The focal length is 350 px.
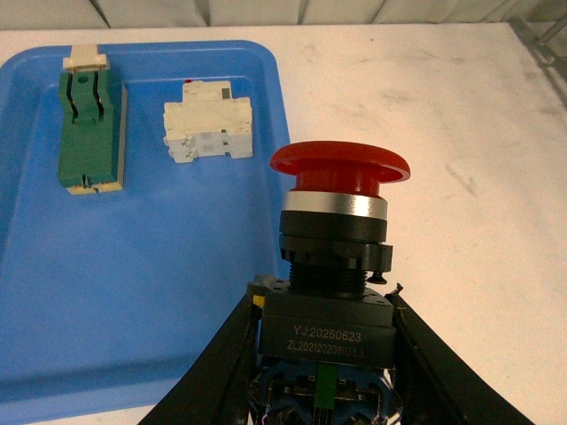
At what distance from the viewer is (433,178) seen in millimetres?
346

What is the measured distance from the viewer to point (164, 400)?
0.06 metres

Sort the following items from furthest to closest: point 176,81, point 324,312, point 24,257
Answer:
point 176,81, point 24,257, point 324,312

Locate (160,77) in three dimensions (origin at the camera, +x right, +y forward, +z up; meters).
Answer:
(-0.128, 0.368, 0.147)

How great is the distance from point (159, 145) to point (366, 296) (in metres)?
0.29

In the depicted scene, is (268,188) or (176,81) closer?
(268,188)

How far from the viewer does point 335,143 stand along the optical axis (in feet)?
0.28

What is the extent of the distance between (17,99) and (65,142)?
0.08 metres

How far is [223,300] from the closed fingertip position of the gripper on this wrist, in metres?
0.18

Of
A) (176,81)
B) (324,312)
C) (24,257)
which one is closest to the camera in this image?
(324,312)

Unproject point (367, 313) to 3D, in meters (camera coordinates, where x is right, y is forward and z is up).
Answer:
(0.019, 0.081, -0.022)

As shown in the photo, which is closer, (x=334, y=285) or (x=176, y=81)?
(x=334, y=285)

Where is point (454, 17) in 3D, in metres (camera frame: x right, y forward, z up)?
(0.217, 0.445, 0.255)

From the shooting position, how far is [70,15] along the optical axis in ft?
1.23

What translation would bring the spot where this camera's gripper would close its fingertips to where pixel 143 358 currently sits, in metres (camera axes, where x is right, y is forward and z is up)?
(-0.108, 0.149, -0.079)

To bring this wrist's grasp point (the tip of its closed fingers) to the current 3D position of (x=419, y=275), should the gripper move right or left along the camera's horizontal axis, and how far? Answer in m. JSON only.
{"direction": "right", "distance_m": 0.107}

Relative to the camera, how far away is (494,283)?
302 mm

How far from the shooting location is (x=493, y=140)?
0.38 metres

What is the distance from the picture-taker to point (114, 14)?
1.253 ft

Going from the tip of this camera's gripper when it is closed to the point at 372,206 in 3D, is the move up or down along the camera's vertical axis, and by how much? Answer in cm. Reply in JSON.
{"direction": "up", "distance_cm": 2.4}

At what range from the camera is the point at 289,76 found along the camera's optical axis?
0.39m

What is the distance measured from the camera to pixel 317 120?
364 millimetres

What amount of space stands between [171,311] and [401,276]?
0.19 m

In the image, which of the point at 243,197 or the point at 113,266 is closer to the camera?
the point at 113,266

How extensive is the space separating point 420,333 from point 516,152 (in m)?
0.38

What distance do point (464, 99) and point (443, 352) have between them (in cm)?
40.3

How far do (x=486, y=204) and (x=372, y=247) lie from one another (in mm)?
308
